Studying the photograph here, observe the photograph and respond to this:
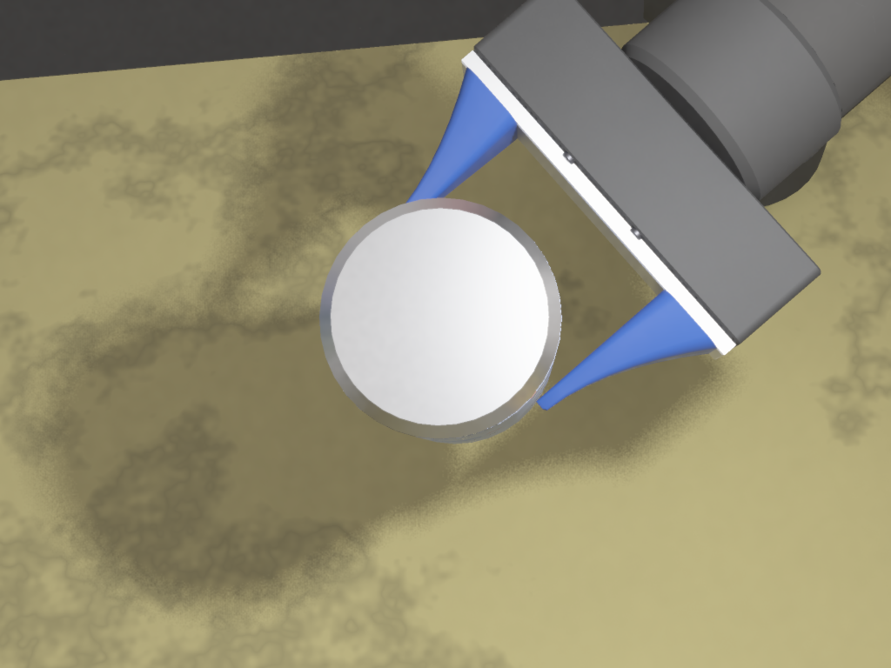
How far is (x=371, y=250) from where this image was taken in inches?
17.36

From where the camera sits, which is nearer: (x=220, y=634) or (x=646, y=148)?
(x=646, y=148)

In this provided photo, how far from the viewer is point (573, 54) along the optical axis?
0.485 meters

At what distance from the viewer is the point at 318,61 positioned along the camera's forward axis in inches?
33.63

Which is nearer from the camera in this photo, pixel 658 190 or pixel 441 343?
pixel 441 343

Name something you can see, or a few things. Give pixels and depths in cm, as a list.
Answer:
- can [441, 320]: 43.8 cm

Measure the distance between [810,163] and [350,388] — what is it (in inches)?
16.70

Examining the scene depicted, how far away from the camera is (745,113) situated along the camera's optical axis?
46.1 cm

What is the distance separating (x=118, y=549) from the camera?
27.30 inches

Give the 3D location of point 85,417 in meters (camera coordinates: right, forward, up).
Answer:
(-0.181, 0.731, -0.042)

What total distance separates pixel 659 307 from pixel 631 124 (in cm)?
6.2

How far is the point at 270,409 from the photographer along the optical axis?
2.404ft

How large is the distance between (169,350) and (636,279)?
9.79 inches

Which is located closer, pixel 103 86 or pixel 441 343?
pixel 441 343

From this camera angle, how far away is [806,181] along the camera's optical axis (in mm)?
797

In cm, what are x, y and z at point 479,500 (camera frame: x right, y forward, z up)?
(1.7, 70.5, -8.1)

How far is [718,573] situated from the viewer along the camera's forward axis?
0.685m

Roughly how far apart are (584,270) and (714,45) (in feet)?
1.044
